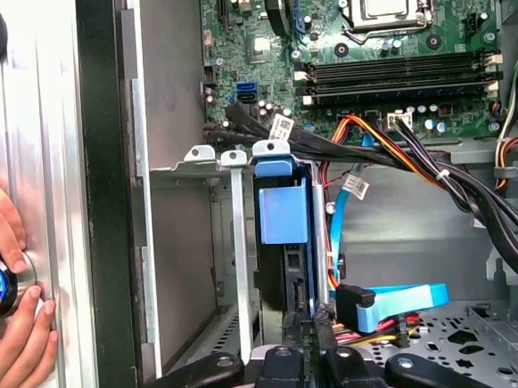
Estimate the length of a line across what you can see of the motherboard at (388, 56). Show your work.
Actual size: about 23.8 cm
Endpoints: (203, 56), (500, 56)
Size in the image = 500 - 203 = 297 px
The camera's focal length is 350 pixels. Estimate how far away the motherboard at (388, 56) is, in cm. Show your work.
Distance from the camera = focal length * actual size / size in the image = 350 * 23.8 / 297 = 28.0 cm
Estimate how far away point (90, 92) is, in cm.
15.3
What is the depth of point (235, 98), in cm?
30.4
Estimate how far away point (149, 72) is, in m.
0.211
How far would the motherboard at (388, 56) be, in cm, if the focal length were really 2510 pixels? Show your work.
Distance from the camera = focal length * actual size / size in the image = 2510 * 23.8 / 297 = 201.1 cm
